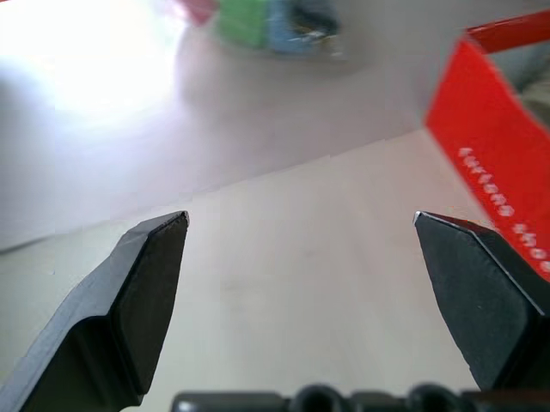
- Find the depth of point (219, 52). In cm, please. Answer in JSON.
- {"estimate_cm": 35.6}
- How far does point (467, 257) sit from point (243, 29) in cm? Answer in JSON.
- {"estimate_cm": 34.0}
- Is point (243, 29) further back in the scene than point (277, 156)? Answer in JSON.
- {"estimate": true}
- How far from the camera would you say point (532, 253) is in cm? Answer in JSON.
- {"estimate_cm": 21.4}
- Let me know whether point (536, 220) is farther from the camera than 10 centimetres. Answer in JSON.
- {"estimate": true}
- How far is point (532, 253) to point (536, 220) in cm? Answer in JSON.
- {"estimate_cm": 2.4}
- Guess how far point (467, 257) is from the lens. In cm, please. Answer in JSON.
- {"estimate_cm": 7.6}
